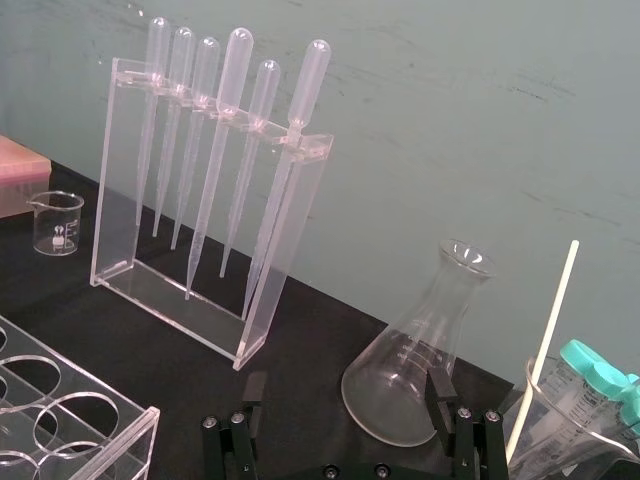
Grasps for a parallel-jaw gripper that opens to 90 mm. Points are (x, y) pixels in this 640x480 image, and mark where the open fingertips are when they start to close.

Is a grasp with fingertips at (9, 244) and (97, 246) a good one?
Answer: No

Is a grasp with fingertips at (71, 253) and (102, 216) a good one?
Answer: No

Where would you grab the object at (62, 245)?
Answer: [[12, 226], [94, 228]]

